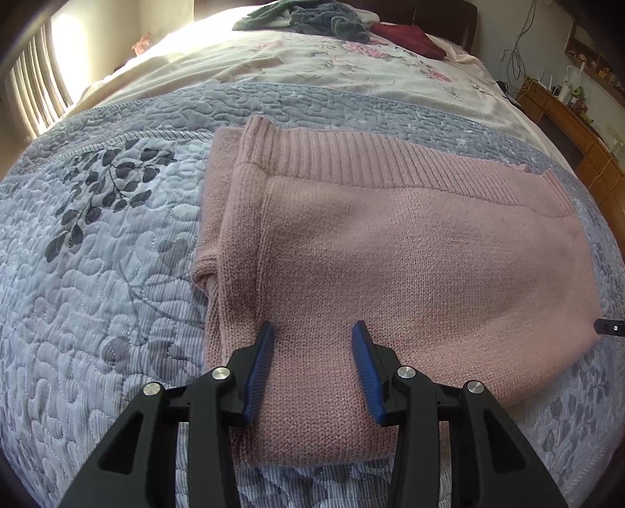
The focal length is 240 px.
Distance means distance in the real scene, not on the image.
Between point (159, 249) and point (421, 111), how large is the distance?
0.441m

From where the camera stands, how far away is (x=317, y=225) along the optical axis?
14.6 centimetres

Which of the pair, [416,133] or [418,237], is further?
[416,133]

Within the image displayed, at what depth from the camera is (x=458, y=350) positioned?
0.117m

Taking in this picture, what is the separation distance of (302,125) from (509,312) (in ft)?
0.961

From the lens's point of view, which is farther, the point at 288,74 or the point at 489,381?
the point at 288,74

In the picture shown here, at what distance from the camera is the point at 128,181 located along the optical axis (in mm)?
171

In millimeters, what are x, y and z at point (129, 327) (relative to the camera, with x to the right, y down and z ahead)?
(-111, 37, 111)

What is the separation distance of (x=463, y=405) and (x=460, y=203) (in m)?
0.169

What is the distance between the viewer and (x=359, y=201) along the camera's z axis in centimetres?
16.4

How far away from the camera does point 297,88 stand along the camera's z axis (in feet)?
0.969

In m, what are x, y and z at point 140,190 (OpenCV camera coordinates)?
(-0.155, -0.068, 0.169)

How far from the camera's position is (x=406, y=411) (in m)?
0.064

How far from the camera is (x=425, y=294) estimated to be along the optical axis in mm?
133

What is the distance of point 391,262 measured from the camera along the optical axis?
14.1 centimetres

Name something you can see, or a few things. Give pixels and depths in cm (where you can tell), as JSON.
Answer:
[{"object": "whole pink sweater", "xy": [391, 254], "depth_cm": 14.3}, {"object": "bed", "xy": [98, 313]}]

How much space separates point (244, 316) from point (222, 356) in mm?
23
